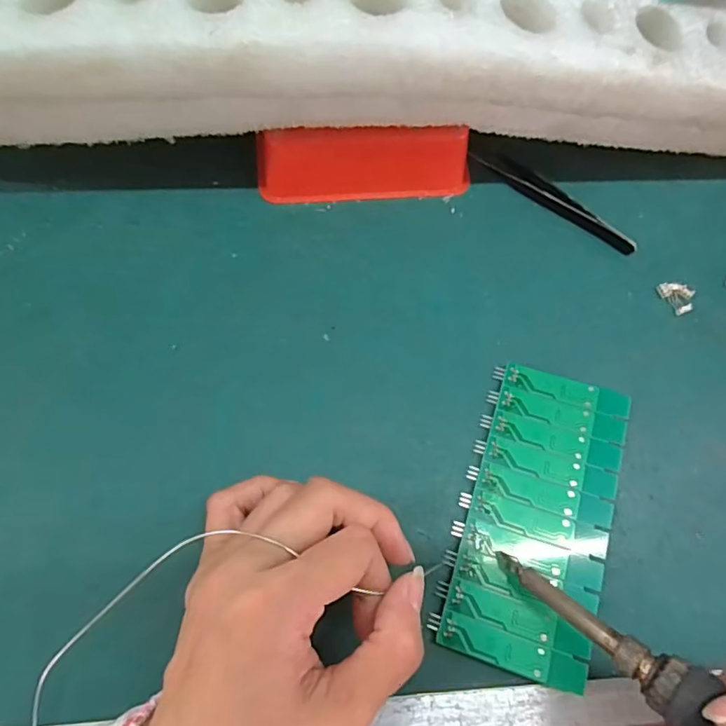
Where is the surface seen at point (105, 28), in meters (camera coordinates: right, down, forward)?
(-0.107, -0.138, 0.209)

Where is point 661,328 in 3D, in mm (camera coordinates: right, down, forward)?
(170, -20, 288)

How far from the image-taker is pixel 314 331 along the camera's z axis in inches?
10.92

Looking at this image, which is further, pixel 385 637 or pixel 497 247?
pixel 497 247

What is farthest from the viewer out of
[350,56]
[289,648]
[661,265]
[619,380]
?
[661,265]

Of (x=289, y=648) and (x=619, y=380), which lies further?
(x=619, y=380)

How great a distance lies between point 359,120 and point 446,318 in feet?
0.39

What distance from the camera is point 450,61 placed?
231 millimetres

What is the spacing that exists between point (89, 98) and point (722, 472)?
0.36 metres

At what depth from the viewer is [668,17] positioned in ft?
0.82

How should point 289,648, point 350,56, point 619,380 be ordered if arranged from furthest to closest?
point 619,380 → point 350,56 → point 289,648

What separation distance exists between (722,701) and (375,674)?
108mm

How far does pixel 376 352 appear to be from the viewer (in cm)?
27.8

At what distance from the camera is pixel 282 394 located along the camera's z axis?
26.3 cm

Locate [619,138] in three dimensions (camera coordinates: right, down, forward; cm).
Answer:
(15.3, -13.4, 30.2)

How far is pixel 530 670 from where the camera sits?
216 millimetres

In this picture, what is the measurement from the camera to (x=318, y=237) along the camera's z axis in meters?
0.30

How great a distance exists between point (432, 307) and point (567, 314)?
7.7 cm

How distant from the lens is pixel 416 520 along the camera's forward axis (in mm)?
246

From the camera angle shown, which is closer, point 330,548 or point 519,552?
point 330,548

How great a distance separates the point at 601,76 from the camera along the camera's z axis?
0.794ft

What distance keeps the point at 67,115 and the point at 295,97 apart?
0.12 meters

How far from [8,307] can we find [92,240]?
0.186 ft
